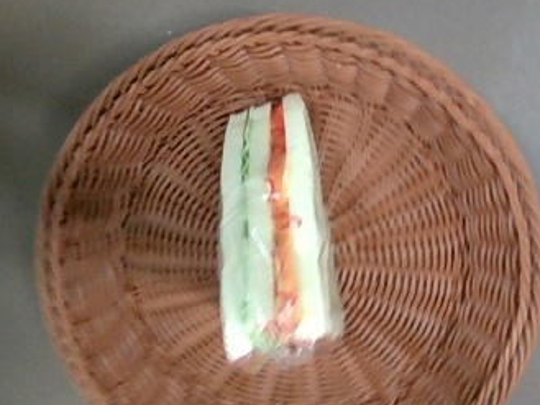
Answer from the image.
### please estimate depth for point (517, 18)
Tell me briefly.
Somewhere near 14.6 in.

### In this photo, does point (192, 232) lie less than 30 in from the point the shot was taken from?
Yes

### Looking at this photo, what's the depth of point (335, 377)? Tell me briefly.
Close to 16.5 in.

### Does point (155, 230) or point (245, 174) sit farther from the camera? Tell me briefly.
That would be point (155, 230).

